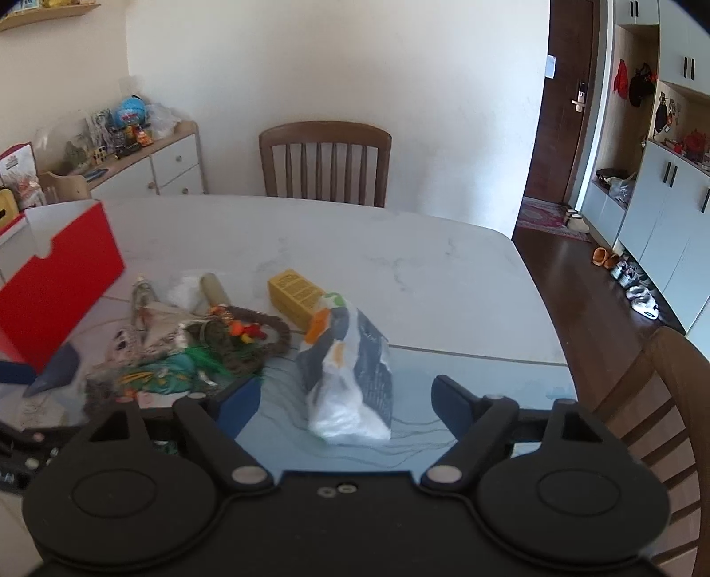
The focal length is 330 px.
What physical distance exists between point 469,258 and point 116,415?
0.421m

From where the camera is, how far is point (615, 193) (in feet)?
5.802

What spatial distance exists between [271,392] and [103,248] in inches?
11.88

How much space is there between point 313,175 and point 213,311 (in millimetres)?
963

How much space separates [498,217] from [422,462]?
1.195 meters

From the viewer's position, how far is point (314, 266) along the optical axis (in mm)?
395

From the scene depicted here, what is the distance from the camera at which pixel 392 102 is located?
0.969m

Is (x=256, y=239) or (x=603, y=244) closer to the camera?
(x=256, y=239)

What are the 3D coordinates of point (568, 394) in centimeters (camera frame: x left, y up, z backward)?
(-20.7, -8.7, -25.1)

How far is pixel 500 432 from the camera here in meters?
0.071

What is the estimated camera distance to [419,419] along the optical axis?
242 mm

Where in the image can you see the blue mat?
(444, 368)

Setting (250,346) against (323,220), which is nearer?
(250,346)

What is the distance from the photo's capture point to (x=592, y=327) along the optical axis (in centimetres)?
139.1

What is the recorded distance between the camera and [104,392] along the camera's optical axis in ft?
0.685

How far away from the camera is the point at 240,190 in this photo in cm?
127.4

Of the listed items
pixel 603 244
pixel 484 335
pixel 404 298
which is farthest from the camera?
pixel 603 244

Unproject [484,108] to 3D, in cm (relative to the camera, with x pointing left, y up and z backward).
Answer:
(-46.8, 66.1, -91.8)
